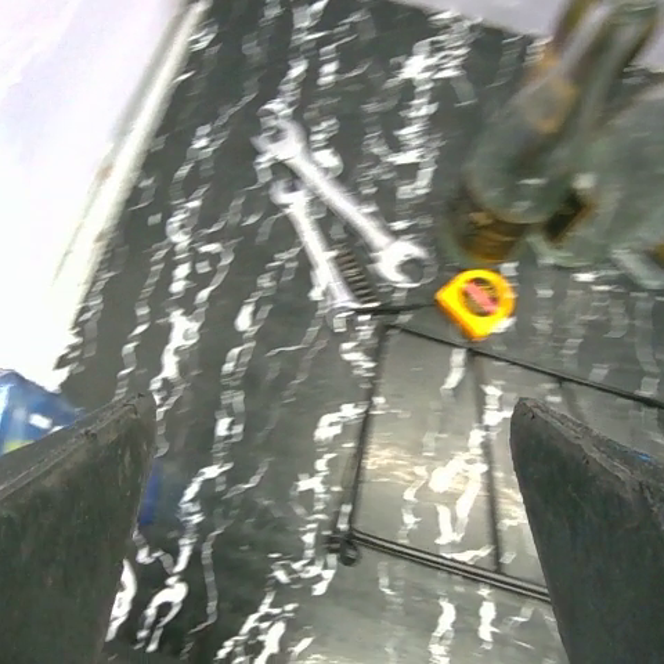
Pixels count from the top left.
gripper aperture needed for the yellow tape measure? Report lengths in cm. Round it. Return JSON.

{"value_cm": 6}

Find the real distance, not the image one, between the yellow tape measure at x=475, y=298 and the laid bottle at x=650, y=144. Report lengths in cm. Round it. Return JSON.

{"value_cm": 19}

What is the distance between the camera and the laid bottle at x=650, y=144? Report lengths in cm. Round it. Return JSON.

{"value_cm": 44}

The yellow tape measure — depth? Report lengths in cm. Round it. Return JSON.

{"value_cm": 55}

